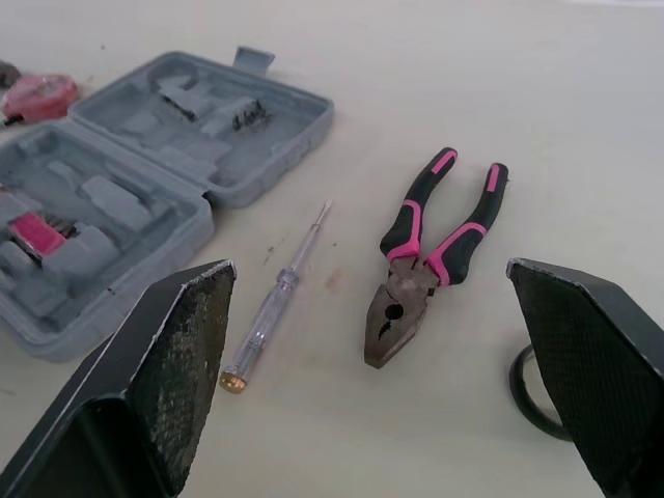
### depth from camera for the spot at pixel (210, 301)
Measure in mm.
83 mm

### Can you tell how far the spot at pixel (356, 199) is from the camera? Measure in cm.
25.9 cm

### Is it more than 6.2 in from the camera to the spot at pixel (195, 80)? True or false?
true

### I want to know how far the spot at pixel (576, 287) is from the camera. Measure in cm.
7.5 cm

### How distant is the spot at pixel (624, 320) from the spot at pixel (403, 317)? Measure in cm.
13.6 cm

